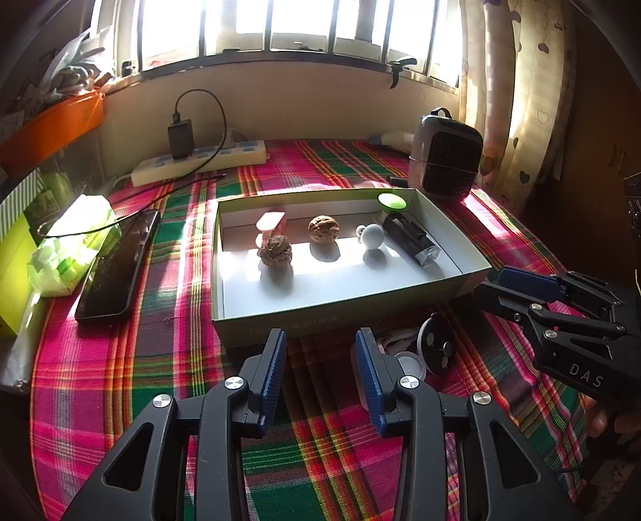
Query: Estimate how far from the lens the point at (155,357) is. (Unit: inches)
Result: 5.8 inches.
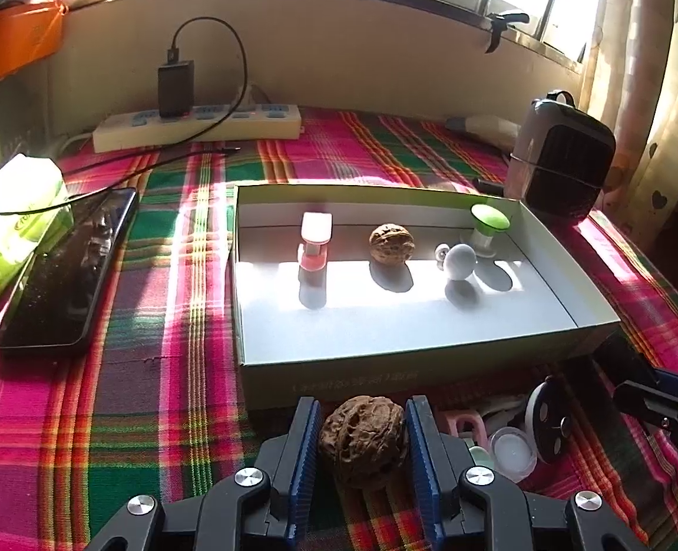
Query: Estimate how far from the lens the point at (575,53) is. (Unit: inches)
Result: 21.1 inches.
